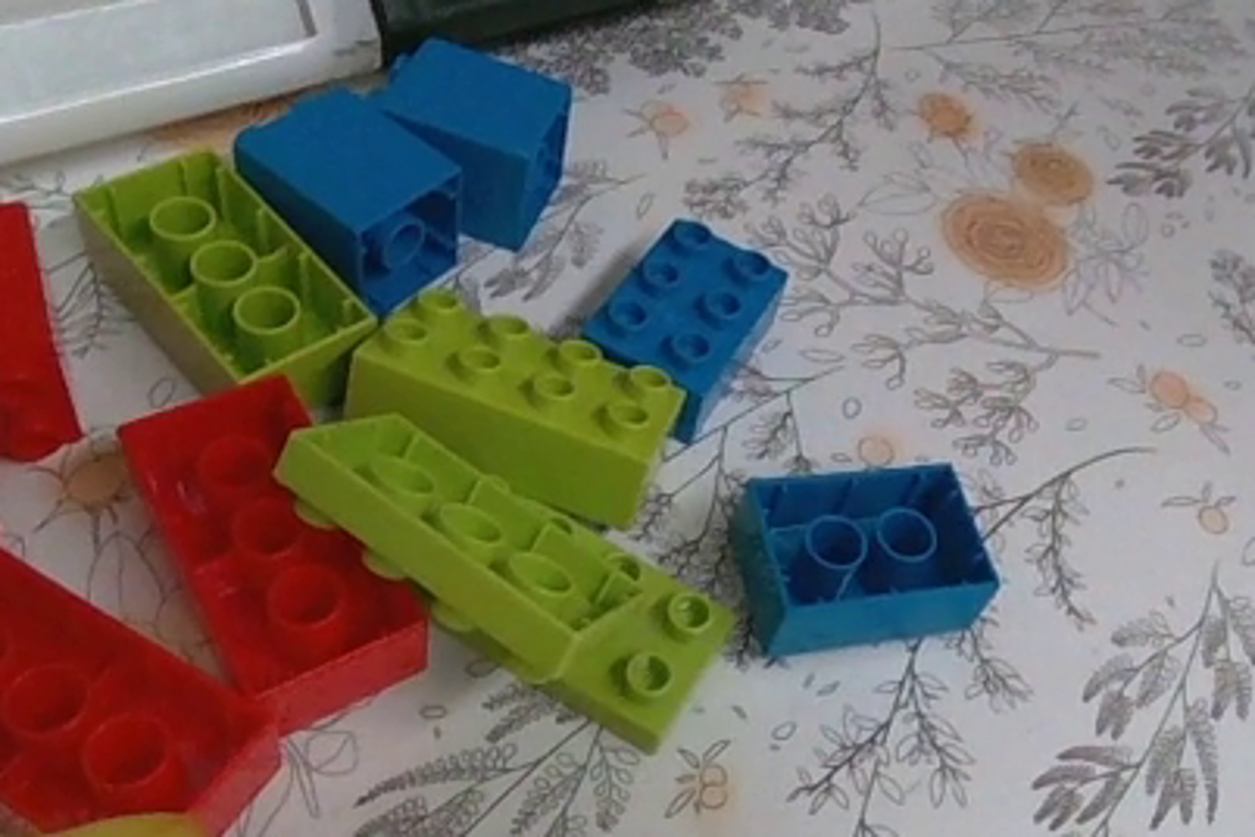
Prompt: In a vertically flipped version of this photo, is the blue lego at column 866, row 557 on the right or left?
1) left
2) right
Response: 2)

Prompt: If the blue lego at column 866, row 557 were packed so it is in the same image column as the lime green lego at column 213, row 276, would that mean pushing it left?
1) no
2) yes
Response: 2)

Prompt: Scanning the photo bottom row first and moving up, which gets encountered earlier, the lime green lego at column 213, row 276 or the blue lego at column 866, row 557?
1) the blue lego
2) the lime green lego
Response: 1)

